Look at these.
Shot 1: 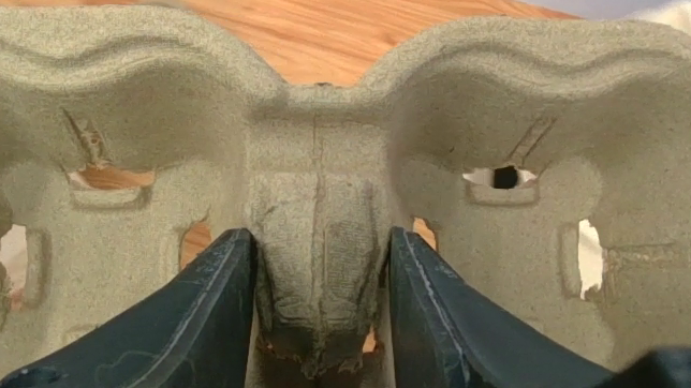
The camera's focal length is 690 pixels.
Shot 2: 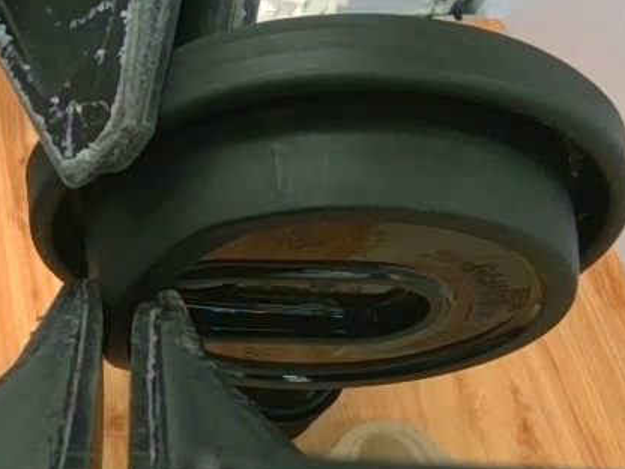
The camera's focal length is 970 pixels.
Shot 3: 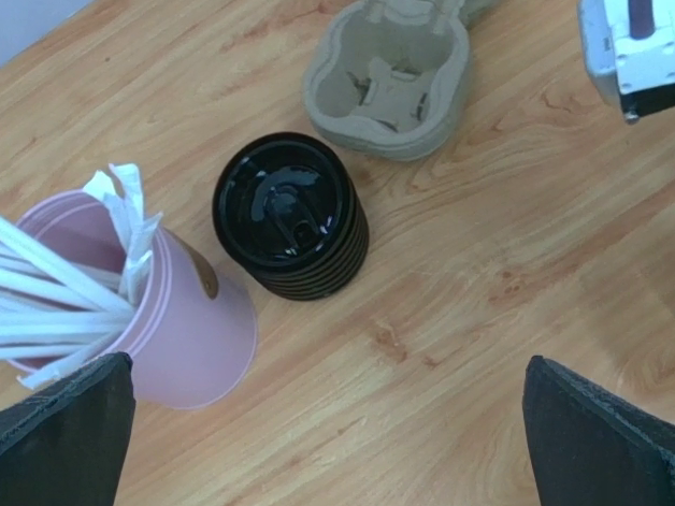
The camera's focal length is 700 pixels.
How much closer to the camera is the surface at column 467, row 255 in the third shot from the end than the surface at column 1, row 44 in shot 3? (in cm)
46.1

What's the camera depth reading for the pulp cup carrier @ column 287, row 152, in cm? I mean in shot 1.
13.9

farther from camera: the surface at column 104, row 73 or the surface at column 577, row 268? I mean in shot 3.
surface at column 104, row 73

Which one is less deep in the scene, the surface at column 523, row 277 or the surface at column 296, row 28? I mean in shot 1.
surface at column 523, row 277

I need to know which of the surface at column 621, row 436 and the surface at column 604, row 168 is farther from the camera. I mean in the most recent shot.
surface at column 604, row 168

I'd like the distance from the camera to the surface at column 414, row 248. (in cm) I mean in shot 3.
49.6

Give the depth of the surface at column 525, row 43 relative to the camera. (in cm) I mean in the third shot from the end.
14.5

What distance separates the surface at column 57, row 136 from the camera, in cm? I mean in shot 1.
15.7

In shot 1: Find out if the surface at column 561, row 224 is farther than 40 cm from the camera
No

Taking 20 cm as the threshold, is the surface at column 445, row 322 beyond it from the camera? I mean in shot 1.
No

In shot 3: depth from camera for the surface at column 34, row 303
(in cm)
39.8

